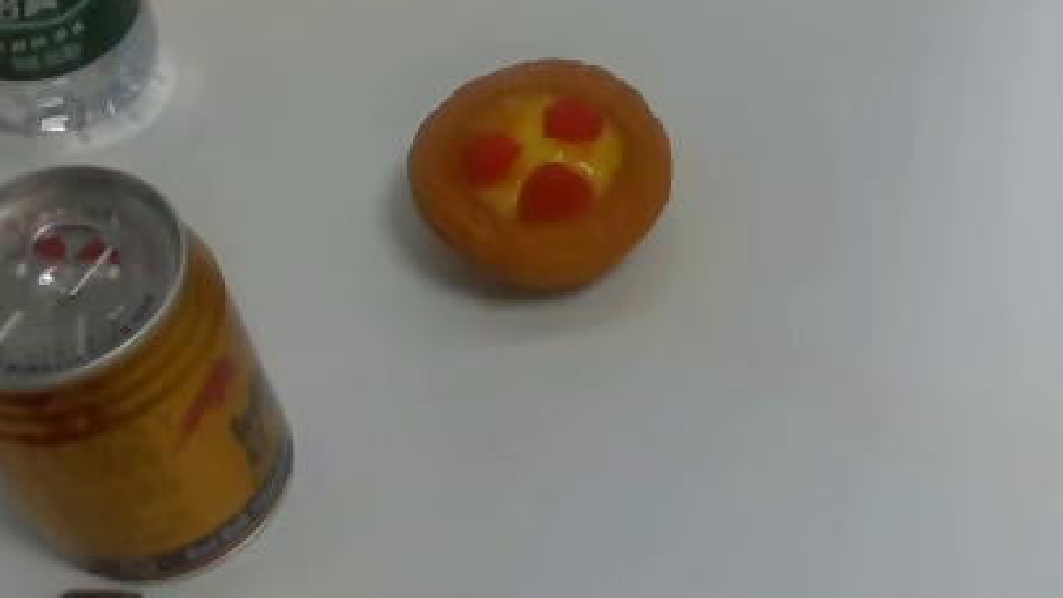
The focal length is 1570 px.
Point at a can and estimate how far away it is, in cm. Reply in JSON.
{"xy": [79, 332], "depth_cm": 34.0}
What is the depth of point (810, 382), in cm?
42.6
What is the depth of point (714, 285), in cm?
44.7
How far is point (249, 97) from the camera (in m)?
0.50
